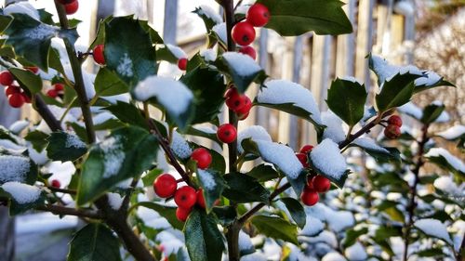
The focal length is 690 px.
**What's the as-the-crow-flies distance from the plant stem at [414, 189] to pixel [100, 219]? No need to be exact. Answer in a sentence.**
Measured point to point, the plant stem at [414, 189] and pixel [100, 219] are 267 mm apart.

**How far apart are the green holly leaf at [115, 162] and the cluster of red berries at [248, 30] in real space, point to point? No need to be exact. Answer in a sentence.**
The distance of the green holly leaf at [115, 162] from the cluster of red berries at [248, 30] is about 96 mm.

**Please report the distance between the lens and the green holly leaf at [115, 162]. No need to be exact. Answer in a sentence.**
The depth of the green holly leaf at [115, 162] is 242 mm.

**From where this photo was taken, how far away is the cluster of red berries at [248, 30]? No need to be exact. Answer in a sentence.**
Along the camera's viewing axis, the cluster of red berries at [248, 30] is 304 mm out.

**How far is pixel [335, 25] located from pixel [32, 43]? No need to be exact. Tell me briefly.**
distance from pixel [335, 25] to pixel [32, 43] is roughly 139 mm

